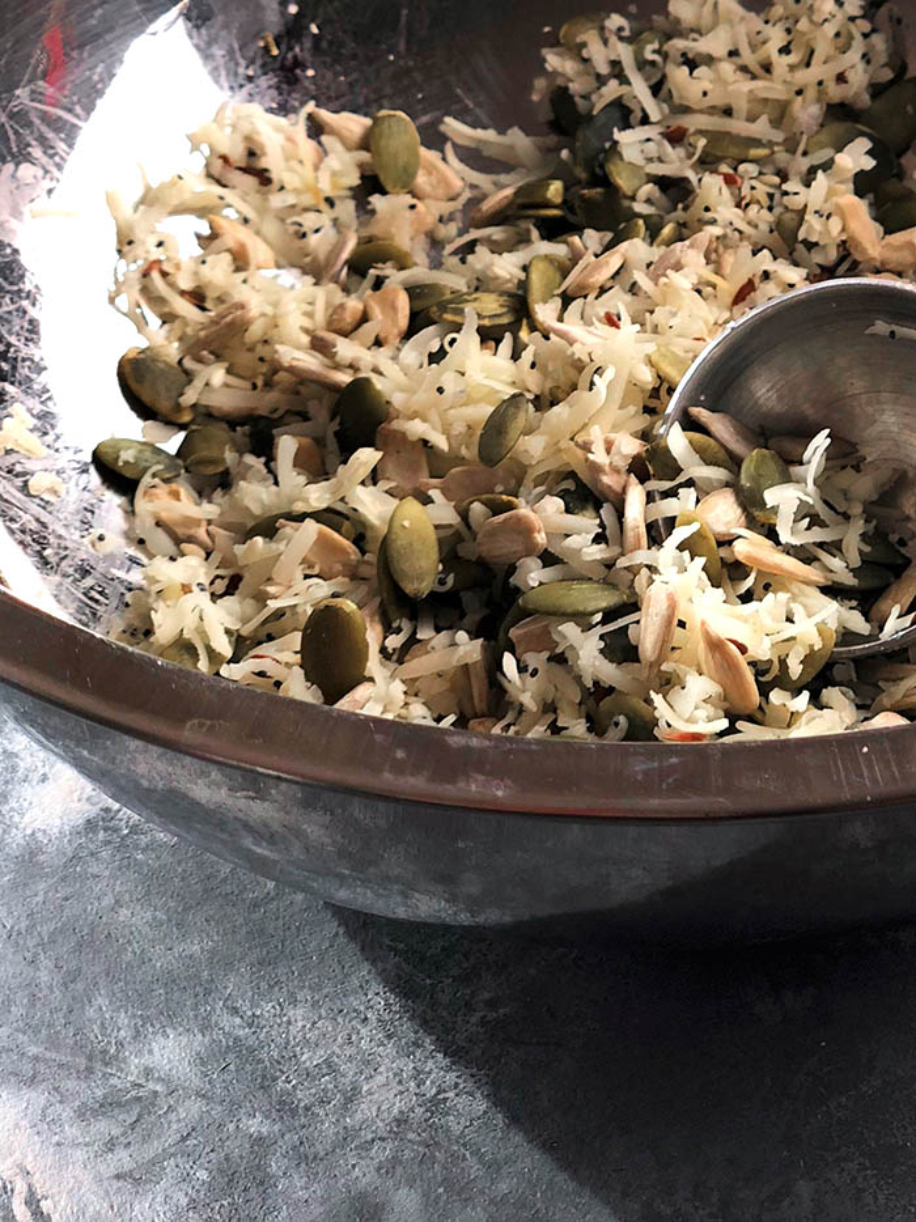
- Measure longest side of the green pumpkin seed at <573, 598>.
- 12 mm
